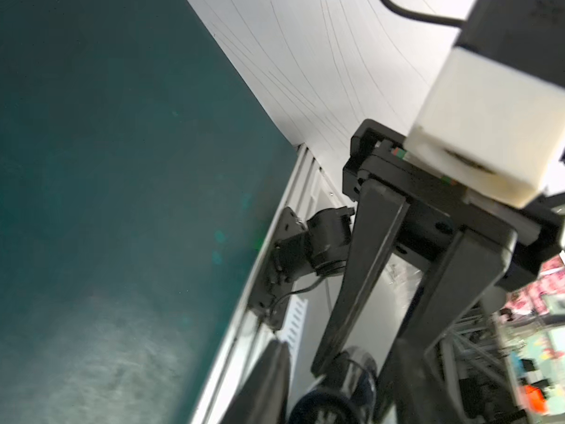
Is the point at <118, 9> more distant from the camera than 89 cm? no
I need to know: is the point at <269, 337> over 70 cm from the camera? no
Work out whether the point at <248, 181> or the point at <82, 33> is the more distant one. the point at <248, 181>
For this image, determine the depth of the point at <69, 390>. 29.4 cm
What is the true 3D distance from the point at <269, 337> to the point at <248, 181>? 22.7 cm
